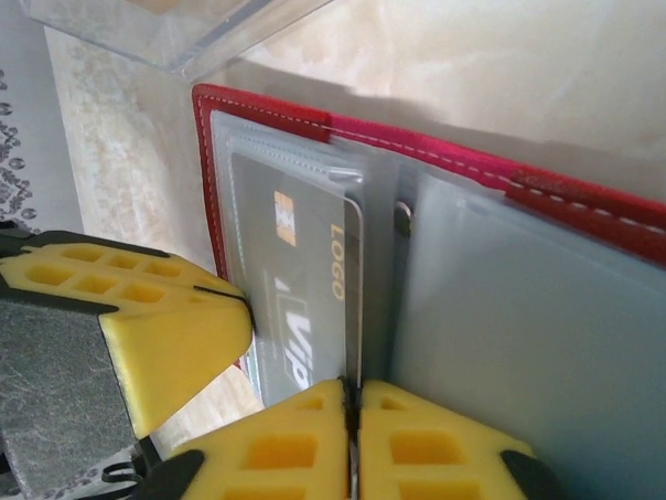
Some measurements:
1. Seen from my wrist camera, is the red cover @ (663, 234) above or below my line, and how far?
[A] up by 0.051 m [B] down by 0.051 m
[A]
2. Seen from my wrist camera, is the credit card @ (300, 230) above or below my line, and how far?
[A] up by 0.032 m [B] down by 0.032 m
[A]
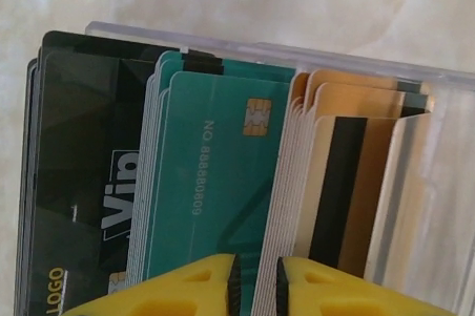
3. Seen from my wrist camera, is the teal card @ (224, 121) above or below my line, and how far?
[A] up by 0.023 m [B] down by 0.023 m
[A]
